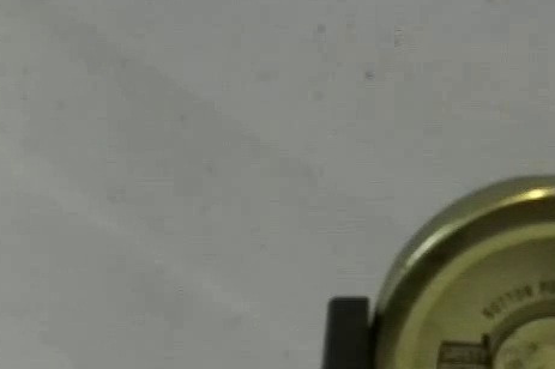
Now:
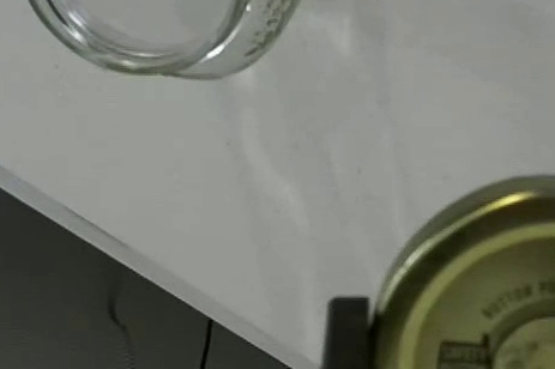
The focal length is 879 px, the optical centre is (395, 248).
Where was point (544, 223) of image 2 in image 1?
moved
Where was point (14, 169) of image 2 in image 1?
out of view
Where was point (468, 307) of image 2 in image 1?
moved
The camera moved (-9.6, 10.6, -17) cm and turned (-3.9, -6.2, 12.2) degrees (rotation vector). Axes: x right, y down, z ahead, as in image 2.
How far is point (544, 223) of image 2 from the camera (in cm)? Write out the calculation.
Match in image 1: it moved, so can't triangulate
Depth ≈ 15.4 cm
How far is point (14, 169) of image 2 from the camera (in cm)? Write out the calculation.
Match in image 1: out of view, so can't triangulate
Depth ≈ 43.7 cm
